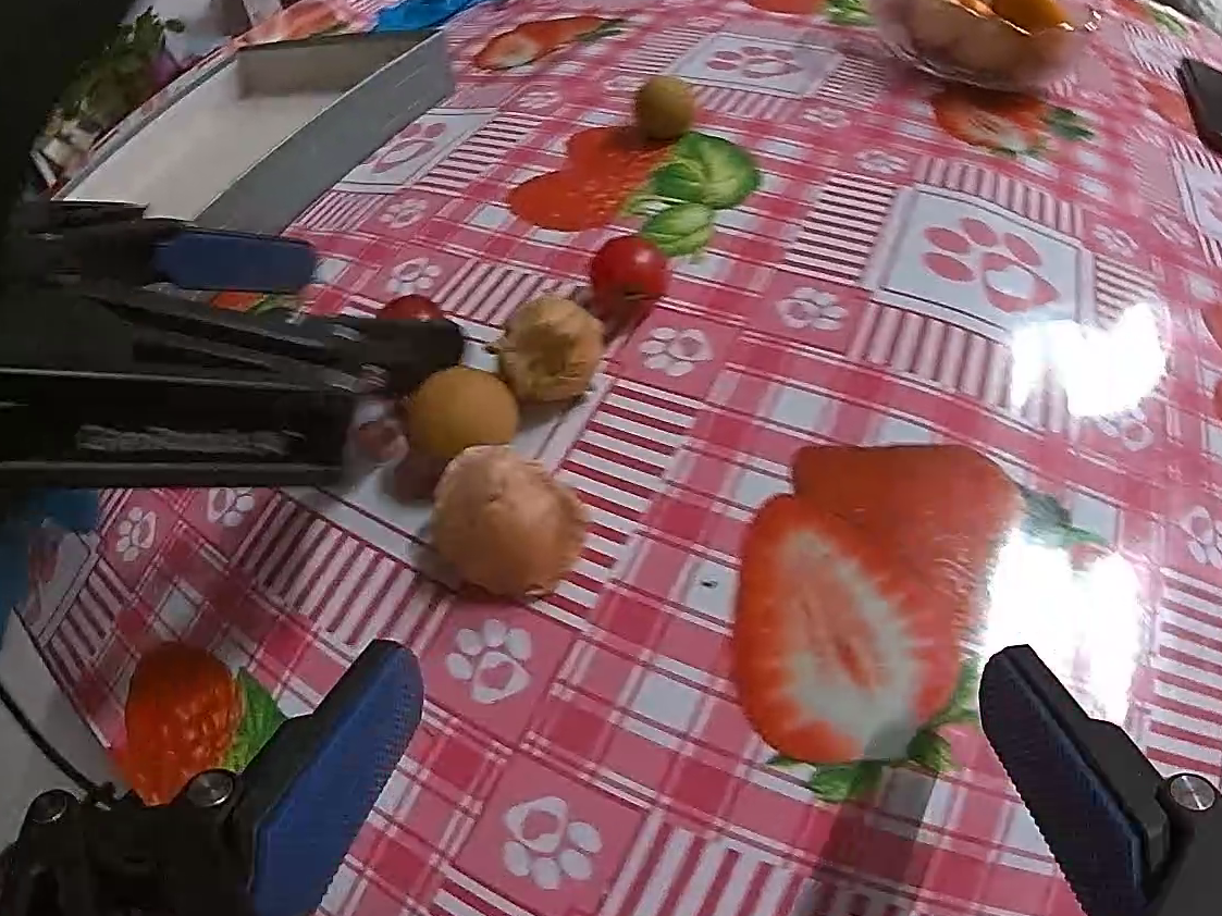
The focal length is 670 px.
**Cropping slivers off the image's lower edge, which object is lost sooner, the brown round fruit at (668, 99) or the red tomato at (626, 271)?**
the red tomato

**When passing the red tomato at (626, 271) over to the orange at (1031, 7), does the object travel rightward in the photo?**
yes

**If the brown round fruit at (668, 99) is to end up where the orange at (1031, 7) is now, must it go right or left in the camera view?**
right

